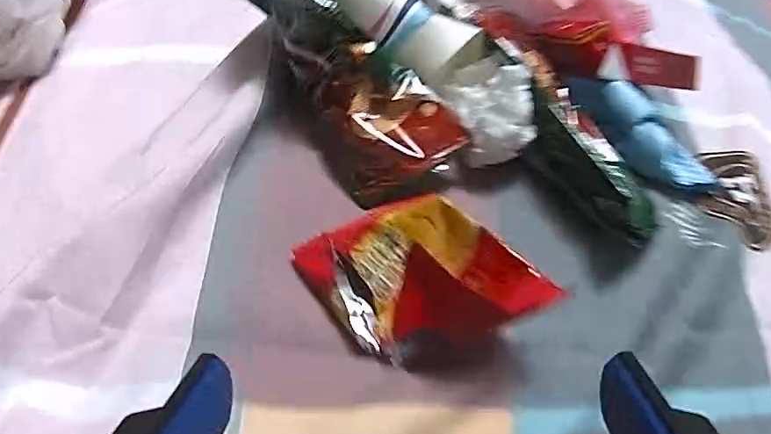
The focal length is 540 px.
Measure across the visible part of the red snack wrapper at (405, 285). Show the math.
Physical span ≈ 7.1 cm
Edge pixels: (330, 320), (502, 242)
Span in the image = sqrt((502 - 330)^2 + (320 - 242)^2) = 189 px
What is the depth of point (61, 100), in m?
0.23
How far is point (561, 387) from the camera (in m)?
0.20
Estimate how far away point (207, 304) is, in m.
0.19
